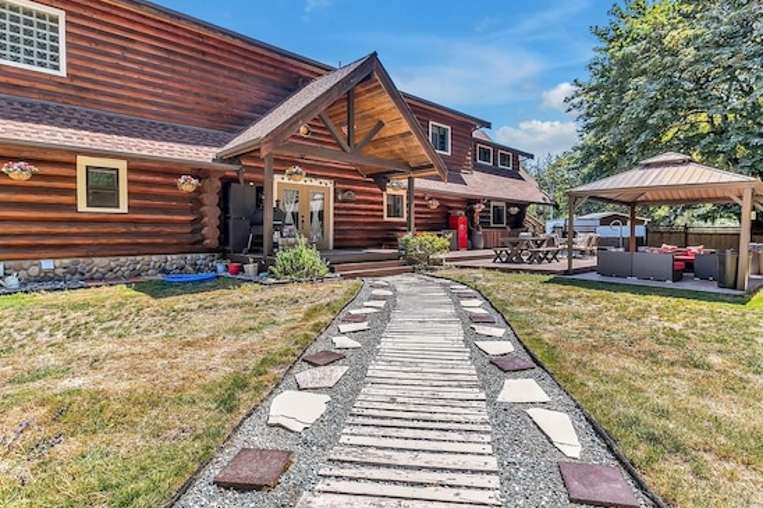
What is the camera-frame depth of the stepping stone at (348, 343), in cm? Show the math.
Edge pixels: (332, 342), (360, 343)
Actual size across the line of sight ≈ 32.2 cm
Apparent size = √((360 - 332)² + (343 - 342)²) = 28 px
Focal length ≈ 400 px
Distance from the camera = focal length · actual size / apparent size = 400 · 32.2 / 28 = 460.0 cm
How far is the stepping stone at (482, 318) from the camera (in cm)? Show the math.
Edge pixels: (469, 318), (494, 319)
Actual size across the line of sight ≈ 36.3 cm
Apparent size = √((494 - 469)² + (319 - 318)²) = 25 px
Distance from the camera = focal length · actual size / apparent size = 400 · 36.3 / 25 = 580.8 cm
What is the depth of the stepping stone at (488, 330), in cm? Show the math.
Edge pixels: (471, 326), (505, 331)
Actual size across the line of sight ≈ 43.7 cm
Apparent size = √((505 - 471)² + (331 - 326)²) = 34 px
Distance from the camera = focal length · actual size / apparent size = 400 · 43.7 / 34 = 514.1 cm
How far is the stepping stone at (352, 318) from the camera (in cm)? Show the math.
Edge pixels: (341, 319), (367, 319)
Actual size across the line of sight ≈ 36.8 cm
Apparent size = 367 - 341 = 26 px
Distance from the camera = focal length · actual size / apparent size = 400 · 36.8 / 26 = 566.2 cm
